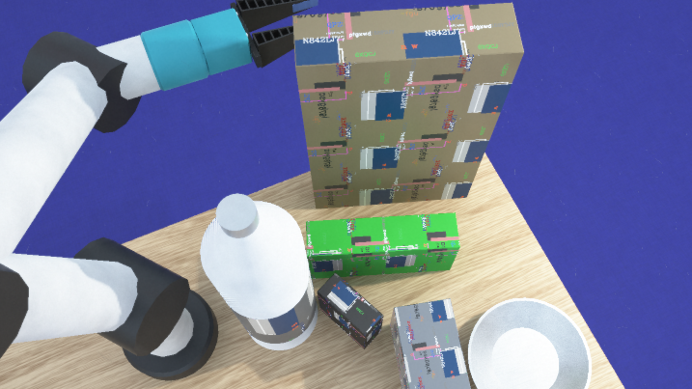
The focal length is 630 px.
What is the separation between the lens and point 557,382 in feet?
2.33

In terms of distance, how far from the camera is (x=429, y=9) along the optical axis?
0.56m

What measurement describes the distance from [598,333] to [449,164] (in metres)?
1.02

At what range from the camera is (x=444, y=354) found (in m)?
0.65

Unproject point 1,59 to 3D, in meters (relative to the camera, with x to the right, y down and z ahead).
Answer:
(-1.011, -0.397, 1.890)

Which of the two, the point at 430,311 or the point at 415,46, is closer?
the point at 415,46

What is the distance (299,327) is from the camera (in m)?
0.68

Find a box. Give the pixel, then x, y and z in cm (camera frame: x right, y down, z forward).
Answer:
(382, 245), at (4.1, 5.7, 69.7)

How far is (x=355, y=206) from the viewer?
31.87 inches

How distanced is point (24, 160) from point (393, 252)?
1.247 feet

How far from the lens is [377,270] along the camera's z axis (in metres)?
0.76

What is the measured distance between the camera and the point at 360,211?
31.77 inches

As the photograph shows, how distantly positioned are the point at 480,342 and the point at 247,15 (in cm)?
45.7

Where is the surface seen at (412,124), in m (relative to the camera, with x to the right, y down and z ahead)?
(0.068, -0.071, 0.632)

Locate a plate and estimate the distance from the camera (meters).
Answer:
[529,360], 0.721 meters

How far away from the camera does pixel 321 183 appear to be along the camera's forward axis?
2.434ft

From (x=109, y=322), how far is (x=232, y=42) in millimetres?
318
